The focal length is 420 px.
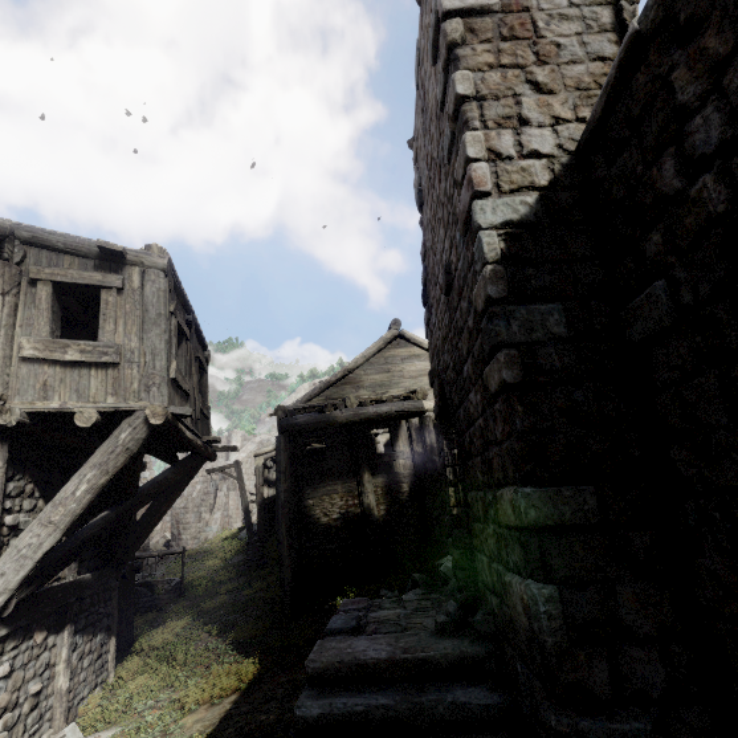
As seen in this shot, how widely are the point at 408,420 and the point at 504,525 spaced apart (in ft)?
36.7

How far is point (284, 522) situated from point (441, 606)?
577cm

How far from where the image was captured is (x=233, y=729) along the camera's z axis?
20.3 ft

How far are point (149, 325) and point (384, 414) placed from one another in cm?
769

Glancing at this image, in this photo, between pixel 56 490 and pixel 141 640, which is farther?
pixel 141 640

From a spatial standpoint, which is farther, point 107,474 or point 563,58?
point 107,474

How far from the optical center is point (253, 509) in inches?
1425

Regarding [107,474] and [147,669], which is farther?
[147,669]

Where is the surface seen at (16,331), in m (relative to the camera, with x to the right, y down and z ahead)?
(-5.40, -0.54, 6.66)

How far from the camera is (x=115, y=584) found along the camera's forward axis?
9696mm

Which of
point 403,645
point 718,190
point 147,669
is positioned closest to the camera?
point 718,190

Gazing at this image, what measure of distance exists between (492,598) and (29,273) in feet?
27.3

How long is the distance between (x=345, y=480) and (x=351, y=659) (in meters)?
9.43

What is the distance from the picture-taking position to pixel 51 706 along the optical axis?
690cm

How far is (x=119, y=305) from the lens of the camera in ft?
23.4

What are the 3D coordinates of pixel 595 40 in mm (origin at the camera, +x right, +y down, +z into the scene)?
(2601, -3739, 5005)

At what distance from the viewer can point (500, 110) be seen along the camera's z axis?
4777mm

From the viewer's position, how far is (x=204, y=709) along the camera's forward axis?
7.01 metres

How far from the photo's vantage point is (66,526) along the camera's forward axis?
19.6 feet

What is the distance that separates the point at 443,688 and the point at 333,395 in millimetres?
11510

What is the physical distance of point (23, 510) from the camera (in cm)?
667

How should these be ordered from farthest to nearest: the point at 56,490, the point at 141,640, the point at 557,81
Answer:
the point at 141,640 → the point at 56,490 → the point at 557,81

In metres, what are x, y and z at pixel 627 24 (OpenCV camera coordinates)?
(2.91, -3.85, 4.92)
